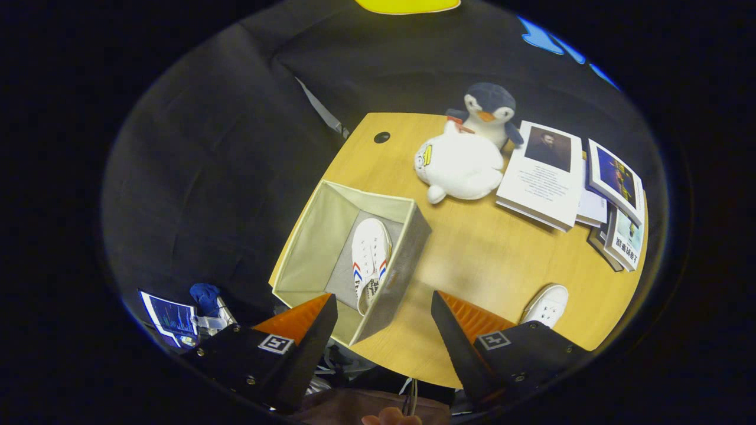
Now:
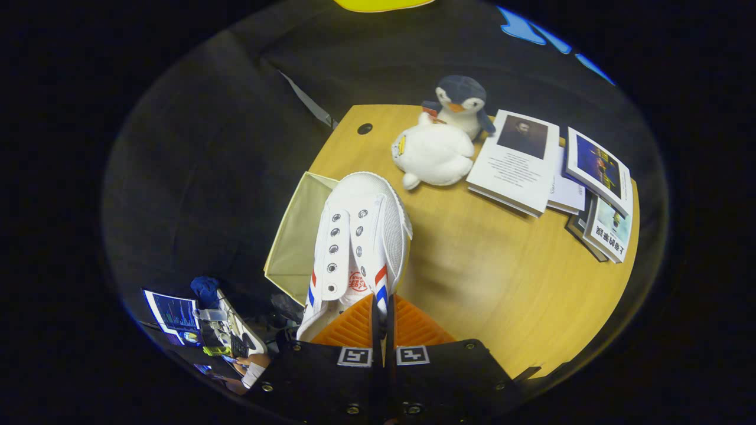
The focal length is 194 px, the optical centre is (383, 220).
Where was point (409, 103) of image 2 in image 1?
[428, 112]
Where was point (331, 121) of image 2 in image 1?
[342, 129]
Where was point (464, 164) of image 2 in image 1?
[494, 177]
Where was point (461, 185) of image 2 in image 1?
[488, 199]
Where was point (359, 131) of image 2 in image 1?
[376, 139]
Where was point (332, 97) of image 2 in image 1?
[346, 103]
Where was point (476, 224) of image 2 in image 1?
[504, 239]
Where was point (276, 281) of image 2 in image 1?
[282, 297]
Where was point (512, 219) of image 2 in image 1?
[538, 233]
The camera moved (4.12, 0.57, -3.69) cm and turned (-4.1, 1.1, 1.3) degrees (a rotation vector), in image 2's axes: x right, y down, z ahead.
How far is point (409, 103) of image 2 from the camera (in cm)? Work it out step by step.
Same point in image 1: (428, 112)
Lens distortion: too large to triangulate
Depth by eye: about 61.1 cm
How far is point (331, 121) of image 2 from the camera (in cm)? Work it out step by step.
Same point in image 1: (342, 129)
Lens distortion: too large to triangulate
Depth by eye: about 105.1 cm
